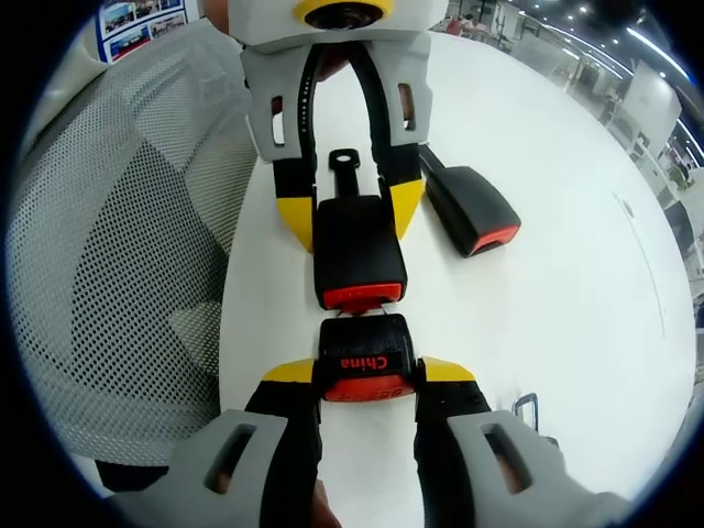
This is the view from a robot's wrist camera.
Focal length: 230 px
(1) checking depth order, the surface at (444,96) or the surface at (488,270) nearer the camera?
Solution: surface at (488,270)
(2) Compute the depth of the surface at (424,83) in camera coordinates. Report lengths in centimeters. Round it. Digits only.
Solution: 9
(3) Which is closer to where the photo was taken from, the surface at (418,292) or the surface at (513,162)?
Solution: surface at (418,292)
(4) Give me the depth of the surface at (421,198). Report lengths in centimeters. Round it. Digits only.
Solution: 19
